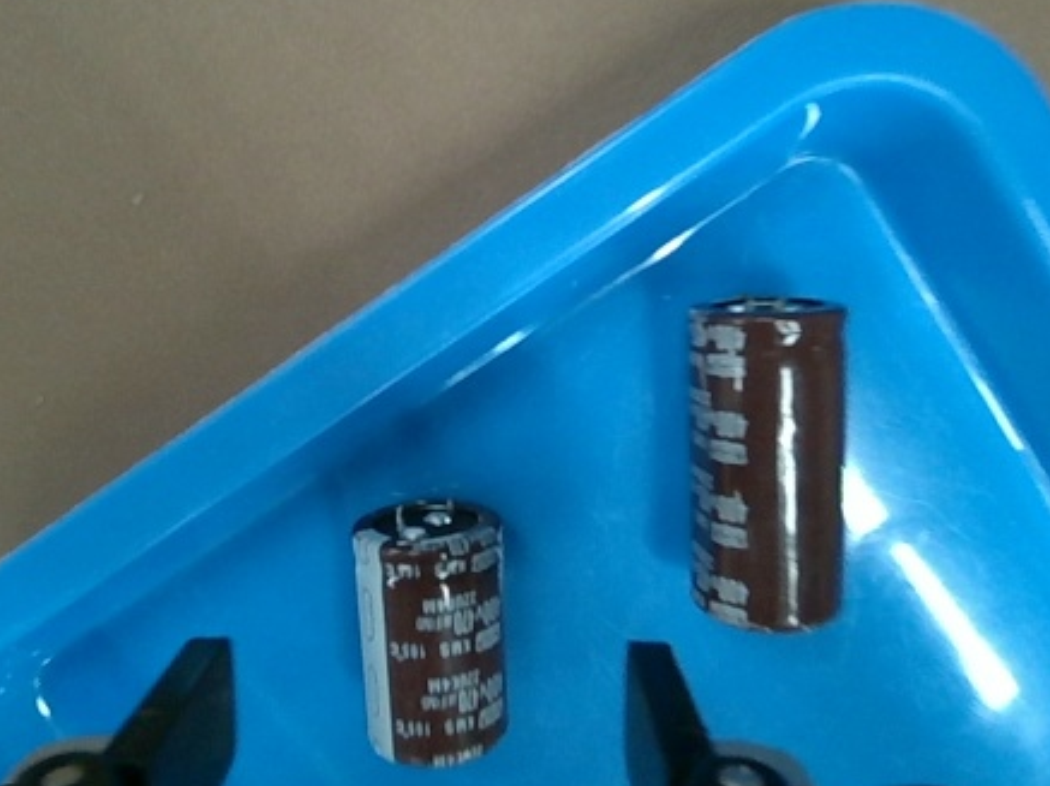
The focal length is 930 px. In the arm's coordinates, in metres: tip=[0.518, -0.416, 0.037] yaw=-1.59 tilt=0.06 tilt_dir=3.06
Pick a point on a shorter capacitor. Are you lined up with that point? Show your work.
Shorter capacitor: pixel (433, 630)
Going straight down, the gripper lands at: (432, 674)
Gap right in the picture ≈ 0.001 m
Gap up in the picture ≈ 0.009 m
Picture right, in the arm's axes = (cos(yaw), sin(yaw)) = (cos(-1.59), sin(-1.59)) = (-0.019, -1.000)
Picture up, in the arm's axes = (-sin(yaw), cos(yaw)) = (1.000, -0.019)
Move = gap right × picture right + gap up × picture up = 0.001 × (-0.019, -1.000) + 0.009 × (1.000, -0.019) = (0.009, -0.001) m
New position = tip + move = (0.518, -0.416) + (0.009, -0.001) = (0.527, -0.417) m
Length of the move = √(0.009² + (-0.001)²) = 0.009 m
Lined up (within 0.02 m)? 0.009 < 0.02, so yes
